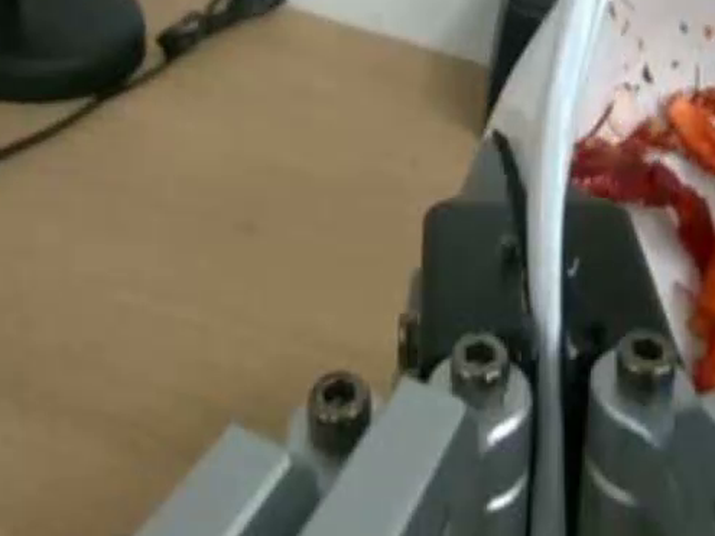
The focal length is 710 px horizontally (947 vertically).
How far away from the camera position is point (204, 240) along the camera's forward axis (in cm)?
45.6

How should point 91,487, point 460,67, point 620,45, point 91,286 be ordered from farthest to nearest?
point 460,67 → point 91,286 → point 91,487 → point 620,45

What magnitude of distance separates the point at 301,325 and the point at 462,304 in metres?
0.31

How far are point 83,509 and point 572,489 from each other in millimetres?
278

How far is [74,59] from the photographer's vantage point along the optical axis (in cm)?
53.1

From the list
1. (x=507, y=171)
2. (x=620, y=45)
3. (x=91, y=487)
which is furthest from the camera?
(x=91, y=487)

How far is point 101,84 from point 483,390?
0.51 metres

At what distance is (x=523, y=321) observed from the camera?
0.11 m

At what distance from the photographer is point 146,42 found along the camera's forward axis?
60.6cm

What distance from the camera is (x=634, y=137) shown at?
187 mm

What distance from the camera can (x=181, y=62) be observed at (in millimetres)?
592

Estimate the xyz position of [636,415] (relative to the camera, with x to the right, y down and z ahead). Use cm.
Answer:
(3.8, 1.5, 9.3)

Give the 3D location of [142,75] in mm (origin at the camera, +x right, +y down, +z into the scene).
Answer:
(-166, -114, 569)

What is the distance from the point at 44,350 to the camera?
0.39 metres

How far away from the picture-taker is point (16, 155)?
0.49 m

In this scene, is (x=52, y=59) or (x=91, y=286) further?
(x=52, y=59)

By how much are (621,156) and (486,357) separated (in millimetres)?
106

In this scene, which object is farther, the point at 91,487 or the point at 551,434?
the point at 91,487

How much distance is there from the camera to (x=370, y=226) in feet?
1.59

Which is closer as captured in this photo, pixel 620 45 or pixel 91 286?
pixel 620 45

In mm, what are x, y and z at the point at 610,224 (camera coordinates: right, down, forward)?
(46, -6, 122)

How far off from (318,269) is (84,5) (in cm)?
27.8

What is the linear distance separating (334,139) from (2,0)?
262 millimetres
